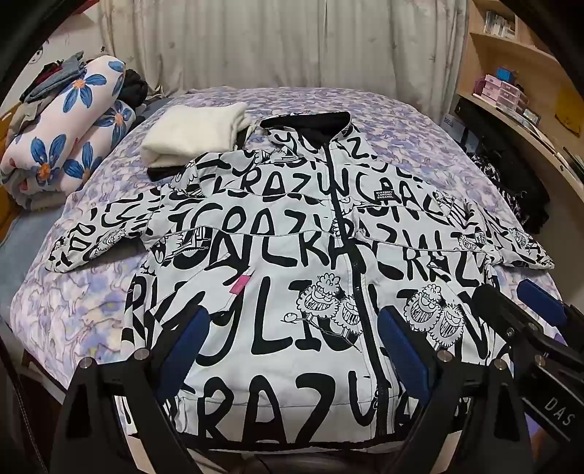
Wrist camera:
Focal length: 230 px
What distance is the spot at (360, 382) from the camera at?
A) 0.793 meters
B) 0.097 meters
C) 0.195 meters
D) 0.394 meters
C) 0.195 meters
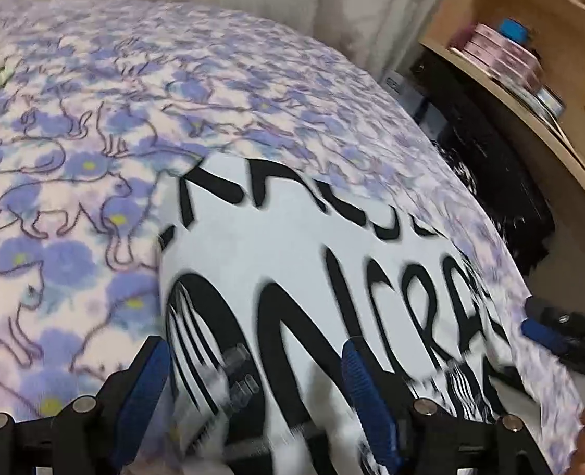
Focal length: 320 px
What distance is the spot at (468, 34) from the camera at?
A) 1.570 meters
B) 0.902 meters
B) 0.902 meters
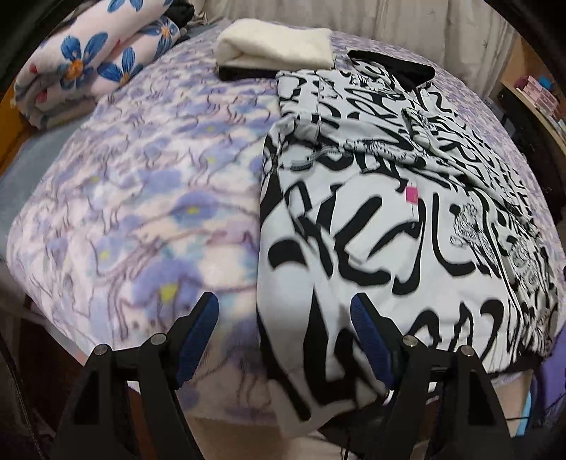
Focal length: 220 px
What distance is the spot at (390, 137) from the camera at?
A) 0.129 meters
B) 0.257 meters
B) 0.257 meters
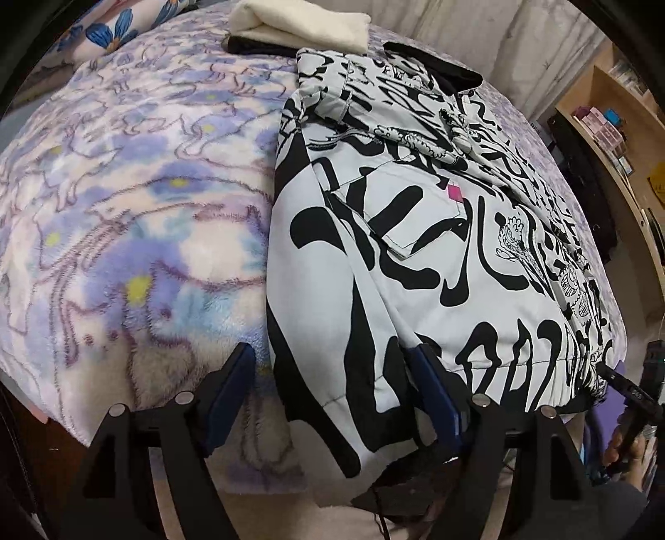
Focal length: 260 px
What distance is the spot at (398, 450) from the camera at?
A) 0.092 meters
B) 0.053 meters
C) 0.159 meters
A) 0.092 meters
